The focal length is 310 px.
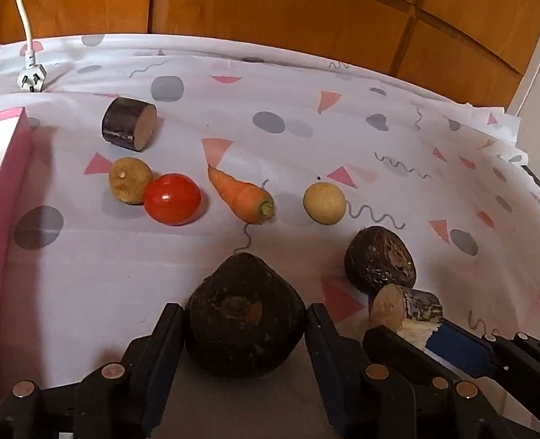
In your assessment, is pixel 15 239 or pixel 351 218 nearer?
pixel 15 239

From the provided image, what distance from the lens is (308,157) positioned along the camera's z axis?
0.256m

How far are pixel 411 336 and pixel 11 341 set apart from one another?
0.177 meters

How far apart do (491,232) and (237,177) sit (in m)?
0.249

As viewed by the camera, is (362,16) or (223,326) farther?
(362,16)

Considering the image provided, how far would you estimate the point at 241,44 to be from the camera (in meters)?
0.370

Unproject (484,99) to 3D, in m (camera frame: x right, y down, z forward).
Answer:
(0.475, -0.262, 0.531)

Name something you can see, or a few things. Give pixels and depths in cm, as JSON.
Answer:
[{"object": "patterned tablecloth", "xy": [399, 138], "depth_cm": 33.3}, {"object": "small brownish round fruit", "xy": [129, 181], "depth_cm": 15.5}, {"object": "small carrot", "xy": [241, 197], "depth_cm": 17.5}, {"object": "pale round fruit", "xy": [325, 204], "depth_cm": 19.1}, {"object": "large dark round root", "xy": [246, 321], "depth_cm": 10.3}, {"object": "red tomato", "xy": [172, 199], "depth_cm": 15.4}]

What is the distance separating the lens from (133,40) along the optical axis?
1.043ft

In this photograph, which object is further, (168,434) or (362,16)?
(362,16)

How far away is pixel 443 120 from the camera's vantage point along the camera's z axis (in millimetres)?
360

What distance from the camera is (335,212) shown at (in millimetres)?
193

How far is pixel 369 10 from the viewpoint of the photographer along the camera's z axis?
382mm

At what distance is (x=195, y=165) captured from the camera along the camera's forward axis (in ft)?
0.678

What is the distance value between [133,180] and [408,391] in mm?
155

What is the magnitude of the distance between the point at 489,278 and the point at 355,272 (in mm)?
142

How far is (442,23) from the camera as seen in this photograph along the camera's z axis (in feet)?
1.323

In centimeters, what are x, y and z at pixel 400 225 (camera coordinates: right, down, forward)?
(9.8, 0.4, 22.0)
